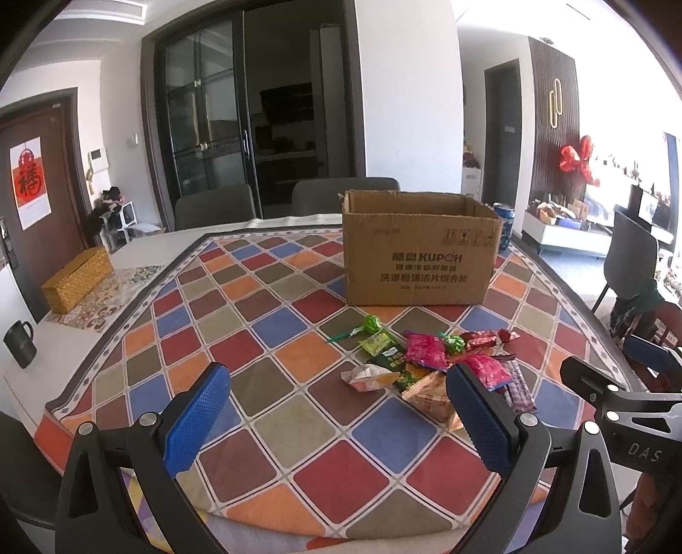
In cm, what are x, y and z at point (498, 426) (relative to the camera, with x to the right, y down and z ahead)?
(4.9, 4.2, 6.1)

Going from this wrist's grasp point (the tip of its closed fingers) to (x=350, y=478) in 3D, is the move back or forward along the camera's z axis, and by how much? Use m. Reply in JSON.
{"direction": "forward", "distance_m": 0.062}

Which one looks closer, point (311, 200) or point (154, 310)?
point (154, 310)

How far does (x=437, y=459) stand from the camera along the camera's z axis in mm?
197

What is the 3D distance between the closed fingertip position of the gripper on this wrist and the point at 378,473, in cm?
15.2

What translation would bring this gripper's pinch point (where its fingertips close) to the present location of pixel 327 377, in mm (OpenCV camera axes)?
(-12, 68, 166)

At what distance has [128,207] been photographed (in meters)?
1.494

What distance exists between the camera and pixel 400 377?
0.274 m

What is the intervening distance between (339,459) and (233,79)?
190.8 centimetres

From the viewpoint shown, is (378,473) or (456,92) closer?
(378,473)

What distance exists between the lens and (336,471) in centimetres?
19.9

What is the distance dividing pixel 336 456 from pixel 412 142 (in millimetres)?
1513

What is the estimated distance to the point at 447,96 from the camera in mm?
1085

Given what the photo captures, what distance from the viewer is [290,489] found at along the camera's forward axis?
184 mm

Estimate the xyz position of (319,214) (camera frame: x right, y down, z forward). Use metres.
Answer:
(-0.059, -0.243, 0.822)

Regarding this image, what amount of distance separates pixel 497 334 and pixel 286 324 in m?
0.301

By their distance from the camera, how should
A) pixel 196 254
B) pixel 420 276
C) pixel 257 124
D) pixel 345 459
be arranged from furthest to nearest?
pixel 257 124
pixel 196 254
pixel 420 276
pixel 345 459

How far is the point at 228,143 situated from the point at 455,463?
1.881m

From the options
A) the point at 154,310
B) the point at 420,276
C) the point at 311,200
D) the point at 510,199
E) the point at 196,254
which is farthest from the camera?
the point at 510,199

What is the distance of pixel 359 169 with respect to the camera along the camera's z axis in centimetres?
138.2

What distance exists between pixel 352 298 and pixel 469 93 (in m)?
4.126

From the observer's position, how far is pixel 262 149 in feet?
10.303

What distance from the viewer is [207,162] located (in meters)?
1.507

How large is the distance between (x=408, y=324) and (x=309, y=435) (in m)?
0.208

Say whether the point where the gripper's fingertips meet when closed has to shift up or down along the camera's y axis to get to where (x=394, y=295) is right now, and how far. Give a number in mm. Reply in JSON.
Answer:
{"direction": "up", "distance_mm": 26}

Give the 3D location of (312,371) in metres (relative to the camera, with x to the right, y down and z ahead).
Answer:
(-0.030, 0.099, 0.305)

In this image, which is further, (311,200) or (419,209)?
(311,200)
